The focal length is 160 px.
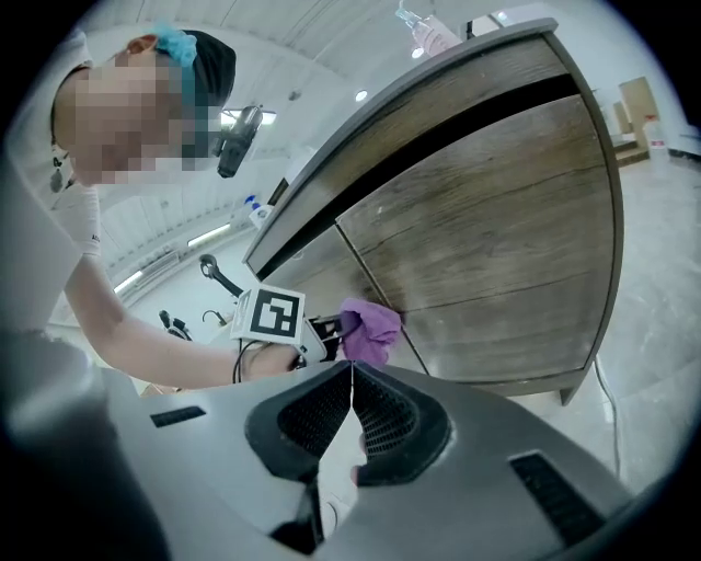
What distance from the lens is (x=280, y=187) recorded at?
3.873 meters

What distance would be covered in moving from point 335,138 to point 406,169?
97 mm

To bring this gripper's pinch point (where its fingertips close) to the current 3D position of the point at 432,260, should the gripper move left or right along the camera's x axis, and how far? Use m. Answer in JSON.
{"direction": "right", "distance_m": 0.116}

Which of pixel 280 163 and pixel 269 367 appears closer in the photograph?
pixel 269 367

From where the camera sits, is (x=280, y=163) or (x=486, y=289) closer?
(x=486, y=289)

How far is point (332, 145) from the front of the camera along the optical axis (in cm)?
17.8

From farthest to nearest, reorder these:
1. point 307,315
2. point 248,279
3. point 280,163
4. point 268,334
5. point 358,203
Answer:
1. point 248,279
2. point 280,163
3. point 307,315
4. point 358,203
5. point 268,334

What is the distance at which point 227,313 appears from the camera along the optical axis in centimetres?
382.3

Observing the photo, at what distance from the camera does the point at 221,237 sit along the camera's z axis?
396.4 cm

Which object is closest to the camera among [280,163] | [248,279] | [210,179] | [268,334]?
[268,334]

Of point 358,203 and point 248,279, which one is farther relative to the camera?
point 248,279

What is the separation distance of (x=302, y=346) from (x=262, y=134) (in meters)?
3.414

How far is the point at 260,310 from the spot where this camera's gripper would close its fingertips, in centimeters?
11.3

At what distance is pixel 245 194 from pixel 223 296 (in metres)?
2.742

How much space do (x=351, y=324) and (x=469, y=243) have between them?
20.3cm

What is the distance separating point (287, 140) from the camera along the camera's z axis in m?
2.610

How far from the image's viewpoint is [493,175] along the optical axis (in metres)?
0.125

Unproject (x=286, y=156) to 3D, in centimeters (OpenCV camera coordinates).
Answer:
(-136.5, -257.2, 286.9)

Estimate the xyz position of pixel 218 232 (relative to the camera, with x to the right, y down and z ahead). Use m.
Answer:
(-3.751, -1.304, 3.846)

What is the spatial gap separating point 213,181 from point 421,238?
3759 millimetres

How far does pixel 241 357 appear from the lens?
17.0 cm

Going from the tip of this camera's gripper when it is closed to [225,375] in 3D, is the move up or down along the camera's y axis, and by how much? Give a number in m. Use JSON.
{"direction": "down", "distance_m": 0.065}

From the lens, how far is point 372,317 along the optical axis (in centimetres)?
26.3

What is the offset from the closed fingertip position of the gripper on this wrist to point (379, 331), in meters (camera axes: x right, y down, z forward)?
(0.053, 0.033, 0.157)

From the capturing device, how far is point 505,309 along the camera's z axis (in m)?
0.187

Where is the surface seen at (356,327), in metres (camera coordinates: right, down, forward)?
(0.008, 0.079, 0.267)
